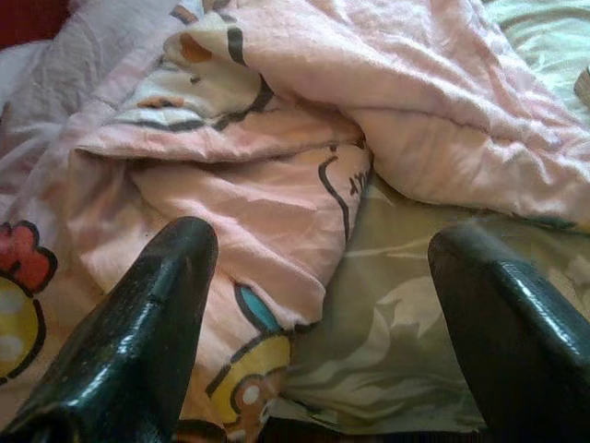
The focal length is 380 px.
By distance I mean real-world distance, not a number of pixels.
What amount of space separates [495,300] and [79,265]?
182mm

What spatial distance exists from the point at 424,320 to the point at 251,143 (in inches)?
5.78

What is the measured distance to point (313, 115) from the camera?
240 millimetres

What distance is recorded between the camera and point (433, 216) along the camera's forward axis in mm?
223

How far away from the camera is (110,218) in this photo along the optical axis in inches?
7.39

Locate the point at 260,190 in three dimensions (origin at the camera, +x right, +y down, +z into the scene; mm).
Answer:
(-20, -16, 208)

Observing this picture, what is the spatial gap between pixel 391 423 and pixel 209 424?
19.7 cm

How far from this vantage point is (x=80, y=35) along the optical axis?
269 mm

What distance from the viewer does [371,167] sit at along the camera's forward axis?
0.787ft

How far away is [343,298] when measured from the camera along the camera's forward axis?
0.715 ft

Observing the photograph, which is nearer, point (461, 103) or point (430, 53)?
point (461, 103)

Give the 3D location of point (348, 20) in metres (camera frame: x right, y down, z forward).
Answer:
(0.041, -0.156, 0.288)

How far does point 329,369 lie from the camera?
0.778 ft

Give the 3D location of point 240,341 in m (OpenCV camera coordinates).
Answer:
(-0.026, 0.057, 0.174)

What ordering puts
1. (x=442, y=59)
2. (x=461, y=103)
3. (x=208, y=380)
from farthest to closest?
(x=442, y=59) > (x=461, y=103) > (x=208, y=380)

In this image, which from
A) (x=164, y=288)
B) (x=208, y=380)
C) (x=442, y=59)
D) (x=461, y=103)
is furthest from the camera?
(x=442, y=59)

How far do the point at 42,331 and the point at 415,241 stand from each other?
0.207 metres

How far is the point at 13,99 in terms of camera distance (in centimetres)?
25.6

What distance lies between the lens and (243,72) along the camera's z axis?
24.9 cm

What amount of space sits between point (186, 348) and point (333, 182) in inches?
6.07

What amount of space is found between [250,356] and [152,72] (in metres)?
0.192

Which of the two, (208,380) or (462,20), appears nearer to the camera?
(208,380)

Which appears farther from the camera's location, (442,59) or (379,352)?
(442,59)
